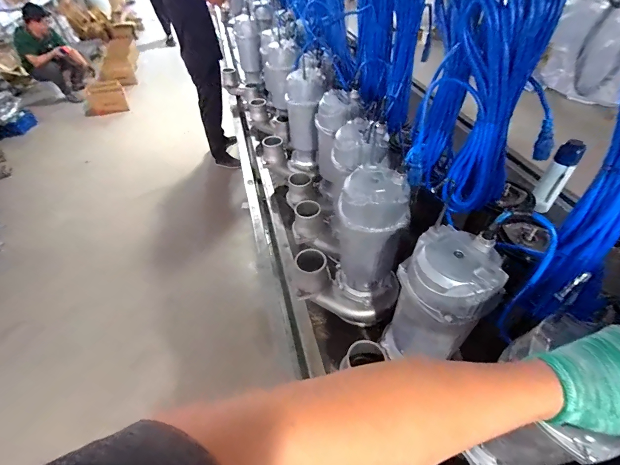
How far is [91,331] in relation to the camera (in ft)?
6.842

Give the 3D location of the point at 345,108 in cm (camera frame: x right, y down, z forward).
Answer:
(8.9, -31.2, 78.4)

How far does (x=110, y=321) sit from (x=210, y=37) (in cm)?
220.8

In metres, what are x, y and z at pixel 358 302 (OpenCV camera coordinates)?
(0.113, 0.164, 0.729)

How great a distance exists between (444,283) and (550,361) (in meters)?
0.149

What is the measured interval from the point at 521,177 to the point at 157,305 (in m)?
2.298

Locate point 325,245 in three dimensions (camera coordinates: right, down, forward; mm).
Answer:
(44, 37, 881)

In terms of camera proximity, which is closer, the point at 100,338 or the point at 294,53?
the point at 294,53

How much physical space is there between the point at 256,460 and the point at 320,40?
4.036ft

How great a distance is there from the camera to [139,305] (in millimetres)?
2240

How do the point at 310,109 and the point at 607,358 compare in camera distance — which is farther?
the point at 310,109

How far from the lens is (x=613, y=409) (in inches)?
9.58

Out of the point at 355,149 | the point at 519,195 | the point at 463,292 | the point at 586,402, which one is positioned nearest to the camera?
the point at 586,402

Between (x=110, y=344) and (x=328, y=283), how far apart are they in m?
2.045

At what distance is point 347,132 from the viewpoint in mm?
700

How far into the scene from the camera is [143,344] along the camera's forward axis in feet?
7.142

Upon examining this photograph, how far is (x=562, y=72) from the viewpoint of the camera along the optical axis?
395 mm

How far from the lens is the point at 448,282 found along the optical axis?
414 millimetres

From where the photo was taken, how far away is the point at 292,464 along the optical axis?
0.176 metres

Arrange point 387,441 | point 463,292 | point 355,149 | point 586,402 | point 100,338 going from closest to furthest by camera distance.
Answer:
point 387,441 < point 586,402 < point 463,292 < point 355,149 < point 100,338

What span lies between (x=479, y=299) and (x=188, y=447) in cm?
37.5

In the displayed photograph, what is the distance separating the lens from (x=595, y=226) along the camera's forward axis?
35.0 cm

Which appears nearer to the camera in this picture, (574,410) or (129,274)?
(574,410)
